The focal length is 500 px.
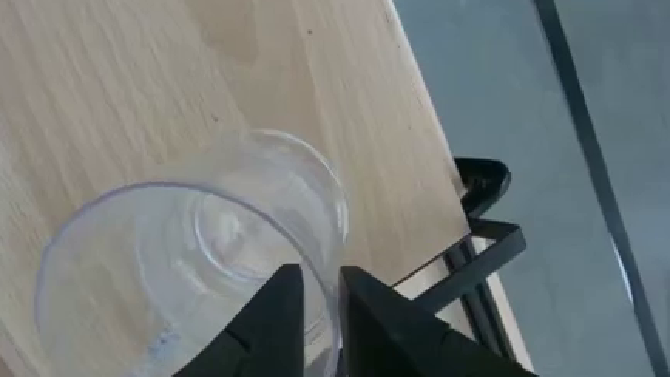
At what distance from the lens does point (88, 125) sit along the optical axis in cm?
17.8

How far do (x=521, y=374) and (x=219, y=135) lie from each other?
0.520 ft

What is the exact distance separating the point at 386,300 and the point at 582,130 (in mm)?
1788

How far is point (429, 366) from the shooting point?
67 millimetres

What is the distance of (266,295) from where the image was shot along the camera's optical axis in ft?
0.282

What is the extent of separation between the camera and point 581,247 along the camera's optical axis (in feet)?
5.590

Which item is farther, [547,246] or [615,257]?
[615,257]

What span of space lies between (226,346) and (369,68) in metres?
0.180

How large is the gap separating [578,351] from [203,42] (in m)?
1.840

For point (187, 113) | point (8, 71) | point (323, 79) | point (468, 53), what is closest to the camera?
point (8, 71)

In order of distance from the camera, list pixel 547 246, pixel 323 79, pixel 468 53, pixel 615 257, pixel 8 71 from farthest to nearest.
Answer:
pixel 615 257 → pixel 547 246 → pixel 468 53 → pixel 323 79 → pixel 8 71

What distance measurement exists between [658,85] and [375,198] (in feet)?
6.418

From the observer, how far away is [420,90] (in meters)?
0.242

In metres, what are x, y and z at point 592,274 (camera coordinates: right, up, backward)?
(0.838, -0.283, -1.731)

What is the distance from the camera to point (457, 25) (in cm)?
145.3

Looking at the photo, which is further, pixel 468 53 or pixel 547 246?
pixel 547 246

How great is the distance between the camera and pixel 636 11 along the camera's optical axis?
1.767 m

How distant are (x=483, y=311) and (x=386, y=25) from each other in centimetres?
29.7

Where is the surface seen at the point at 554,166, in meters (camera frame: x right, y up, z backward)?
(0.678, 0.068, -1.640)

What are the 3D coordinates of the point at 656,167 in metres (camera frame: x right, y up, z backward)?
(1.103, 0.070, -1.846)

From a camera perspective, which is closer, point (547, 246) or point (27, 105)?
point (27, 105)

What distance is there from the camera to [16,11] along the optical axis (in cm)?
16.5

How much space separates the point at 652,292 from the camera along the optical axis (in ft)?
6.119
